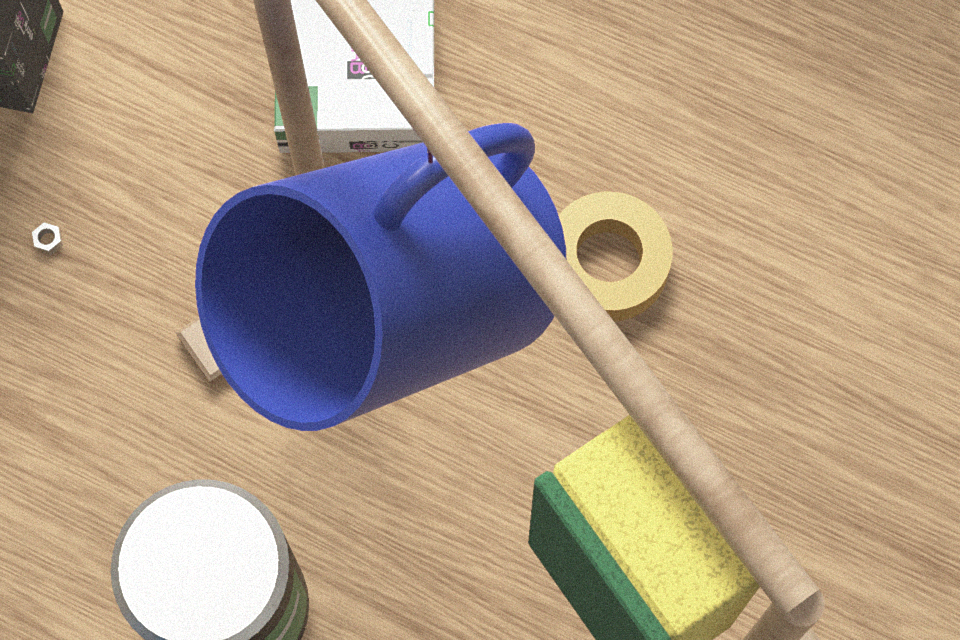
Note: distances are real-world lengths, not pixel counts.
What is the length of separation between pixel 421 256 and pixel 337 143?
35.3cm

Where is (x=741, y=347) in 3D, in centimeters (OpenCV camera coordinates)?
(12.6, 1.3, 99.1)

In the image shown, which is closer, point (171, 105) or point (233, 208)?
point (233, 208)

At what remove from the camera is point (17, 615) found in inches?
37.54

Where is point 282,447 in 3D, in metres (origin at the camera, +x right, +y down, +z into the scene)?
(-0.094, 0.061, 0.977)

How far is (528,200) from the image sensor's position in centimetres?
71.6

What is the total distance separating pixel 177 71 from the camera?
3.396ft

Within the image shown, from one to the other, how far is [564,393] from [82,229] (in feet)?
0.821

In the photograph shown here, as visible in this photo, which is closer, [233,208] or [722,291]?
[233,208]

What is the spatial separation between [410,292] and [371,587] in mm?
327

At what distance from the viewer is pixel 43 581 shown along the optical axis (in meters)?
0.958

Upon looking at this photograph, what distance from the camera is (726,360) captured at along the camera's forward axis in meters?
0.989

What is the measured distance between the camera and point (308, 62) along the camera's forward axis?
1.004 meters

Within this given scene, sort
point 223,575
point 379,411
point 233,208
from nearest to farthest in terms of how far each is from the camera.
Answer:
point 233,208, point 223,575, point 379,411

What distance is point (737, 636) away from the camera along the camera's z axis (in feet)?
3.116

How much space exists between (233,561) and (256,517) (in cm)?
2.1

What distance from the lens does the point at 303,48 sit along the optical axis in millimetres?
1006
